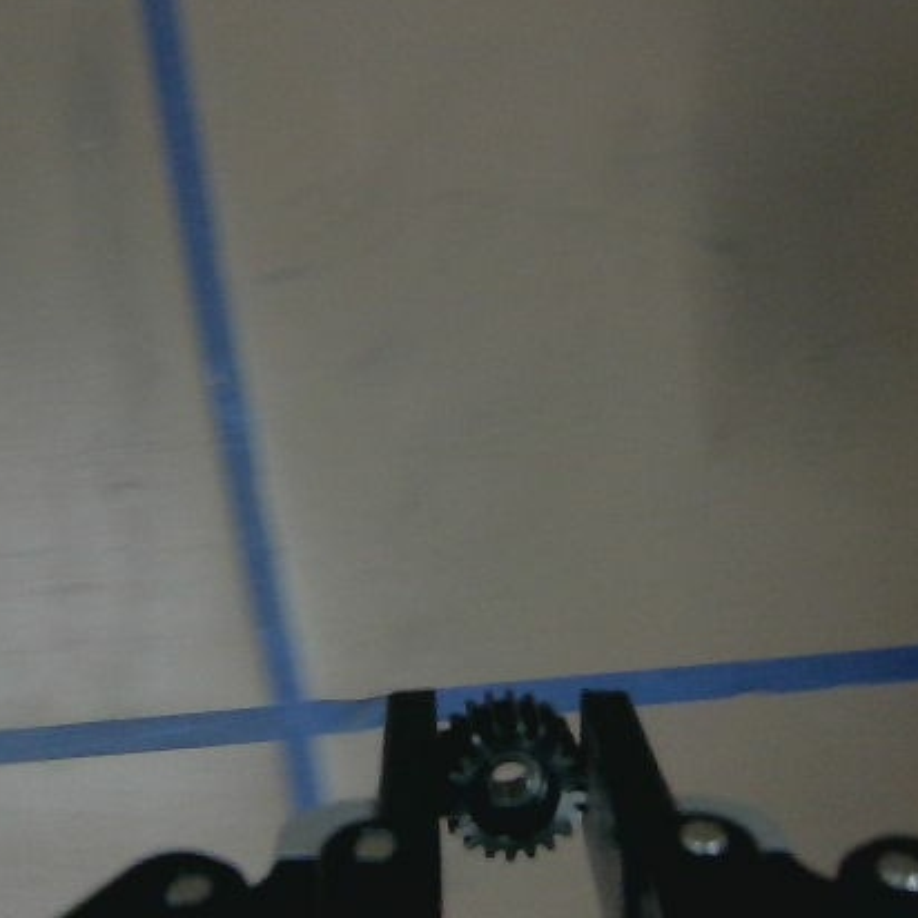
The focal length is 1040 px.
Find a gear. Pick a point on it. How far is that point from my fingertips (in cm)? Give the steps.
Where the fingertips would meet: at (508, 756), depth ≈ 16.0 cm
Gear: at (509, 752), depth ≈ 13.9 cm
Ahead = object depth - fingertip depth = 13.9 - 16.0 = -2.1 cm
Right of the fingertips ≈ -0.1 cm
Down from the fingertips ≈ -0.8 cm
Straight-line distance = sqrt(ahead^2 + right^2 + down^2) = sqrt((-2.1)^2 + (-0.1)^2 + (-0.8)^2) = 2.2 cm
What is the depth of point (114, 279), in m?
0.274
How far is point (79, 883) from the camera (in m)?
0.297
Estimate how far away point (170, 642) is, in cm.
28.6
